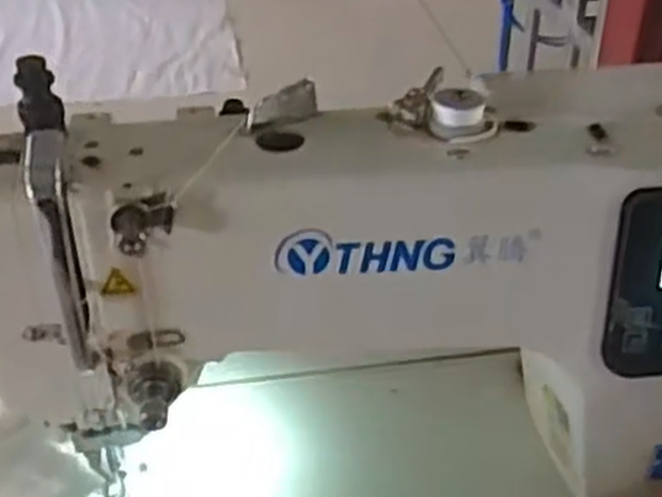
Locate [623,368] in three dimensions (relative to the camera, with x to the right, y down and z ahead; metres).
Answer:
(0.148, 0.060, 0.452)

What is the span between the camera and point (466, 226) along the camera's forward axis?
424 mm

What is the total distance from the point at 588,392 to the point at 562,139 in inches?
5.23

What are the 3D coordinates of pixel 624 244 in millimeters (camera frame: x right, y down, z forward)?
(138, -2, 425)

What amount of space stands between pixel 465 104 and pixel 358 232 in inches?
3.19

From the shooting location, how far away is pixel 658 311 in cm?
43.8

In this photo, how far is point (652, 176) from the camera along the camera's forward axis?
1.366ft

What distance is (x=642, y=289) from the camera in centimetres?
43.5

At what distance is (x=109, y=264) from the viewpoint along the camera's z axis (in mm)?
414

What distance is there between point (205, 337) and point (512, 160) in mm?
167

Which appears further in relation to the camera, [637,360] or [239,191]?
[637,360]

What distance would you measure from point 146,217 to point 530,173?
6.78 inches

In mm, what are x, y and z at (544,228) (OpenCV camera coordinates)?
(99, -9, 422)

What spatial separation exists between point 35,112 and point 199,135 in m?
0.073

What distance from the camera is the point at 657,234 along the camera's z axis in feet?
1.388

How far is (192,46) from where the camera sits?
9.069 feet

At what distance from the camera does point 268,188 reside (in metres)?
0.409

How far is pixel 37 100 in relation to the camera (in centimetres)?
42.3

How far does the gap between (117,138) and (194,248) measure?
0.221 feet
